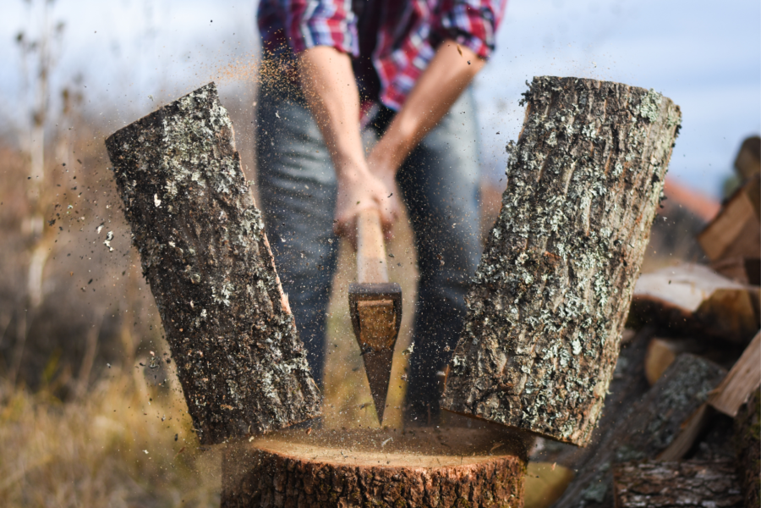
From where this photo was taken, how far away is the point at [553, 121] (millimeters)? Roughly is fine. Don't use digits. Five hundred ninety-seven millimetres.
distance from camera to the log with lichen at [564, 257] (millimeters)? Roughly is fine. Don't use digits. Five hundred eighty-five millimetres.
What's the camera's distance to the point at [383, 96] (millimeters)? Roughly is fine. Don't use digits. Six hundred fifty millimetres.
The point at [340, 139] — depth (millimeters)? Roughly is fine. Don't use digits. Six hundred millimetres.
